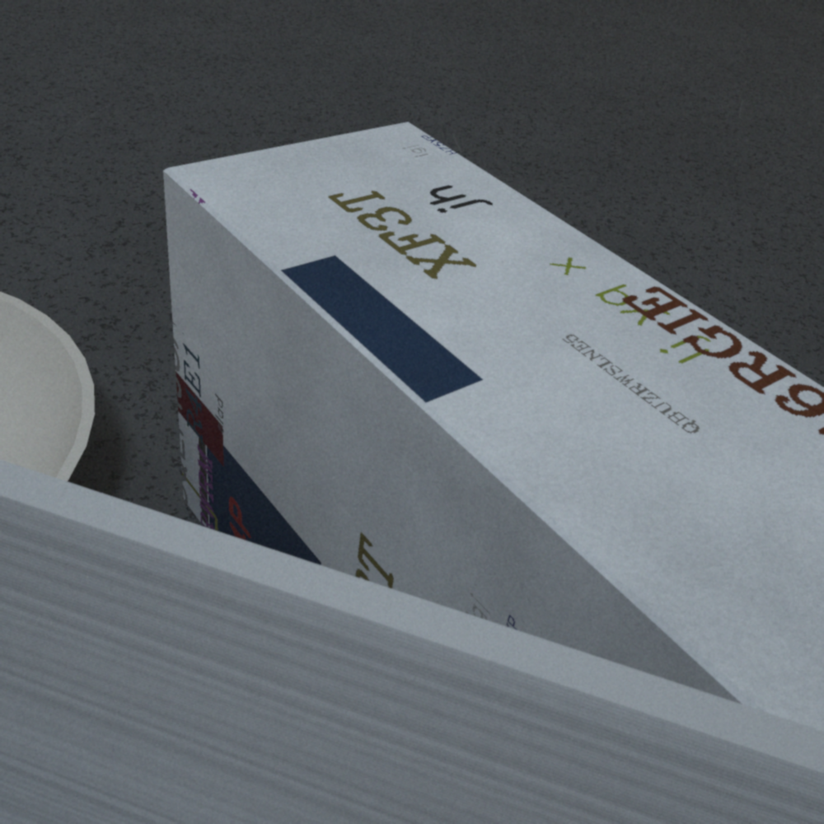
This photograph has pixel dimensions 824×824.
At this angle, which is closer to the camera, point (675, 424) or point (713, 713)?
point (713, 713)

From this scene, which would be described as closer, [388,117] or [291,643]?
[291,643]

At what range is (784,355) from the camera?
357 millimetres

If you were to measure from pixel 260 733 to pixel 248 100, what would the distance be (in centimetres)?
43.5

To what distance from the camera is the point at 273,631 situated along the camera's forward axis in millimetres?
96

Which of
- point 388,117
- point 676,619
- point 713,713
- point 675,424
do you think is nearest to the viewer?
point 713,713

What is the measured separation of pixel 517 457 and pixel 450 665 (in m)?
0.052

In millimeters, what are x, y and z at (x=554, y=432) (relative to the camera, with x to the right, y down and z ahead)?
(22, 3, 143)

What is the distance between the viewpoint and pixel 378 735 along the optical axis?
102mm

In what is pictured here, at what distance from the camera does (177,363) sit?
9.00 inches

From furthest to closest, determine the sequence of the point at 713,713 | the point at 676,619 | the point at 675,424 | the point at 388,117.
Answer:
1. the point at 388,117
2. the point at 675,424
3. the point at 676,619
4. the point at 713,713

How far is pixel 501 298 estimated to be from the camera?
171 millimetres

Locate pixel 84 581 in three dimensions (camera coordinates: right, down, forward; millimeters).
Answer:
(-36, 19, 102)

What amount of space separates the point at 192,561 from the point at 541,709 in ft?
0.125

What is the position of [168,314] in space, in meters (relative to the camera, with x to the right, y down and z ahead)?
(-0.088, -0.035, 0.330)

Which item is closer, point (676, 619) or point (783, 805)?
point (783, 805)

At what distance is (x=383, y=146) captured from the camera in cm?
21.7

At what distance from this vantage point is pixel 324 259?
6.88 inches

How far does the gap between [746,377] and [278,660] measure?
101mm

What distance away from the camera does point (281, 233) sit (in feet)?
0.592

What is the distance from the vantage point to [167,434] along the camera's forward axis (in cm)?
28.2

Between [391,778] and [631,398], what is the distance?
0.246ft

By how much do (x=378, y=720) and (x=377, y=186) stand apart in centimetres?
13.1
